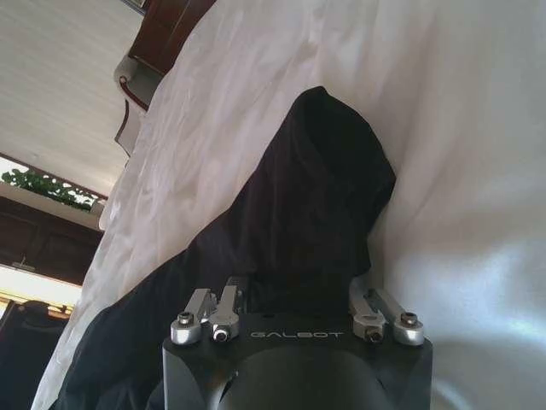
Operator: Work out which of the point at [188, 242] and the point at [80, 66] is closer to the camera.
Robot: The point at [188, 242].
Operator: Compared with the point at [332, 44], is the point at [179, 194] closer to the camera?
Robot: No.
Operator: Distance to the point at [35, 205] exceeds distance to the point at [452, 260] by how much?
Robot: 4493 mm.
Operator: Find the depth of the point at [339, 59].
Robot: 288 mm.
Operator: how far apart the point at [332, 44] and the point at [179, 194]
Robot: 284 mm.
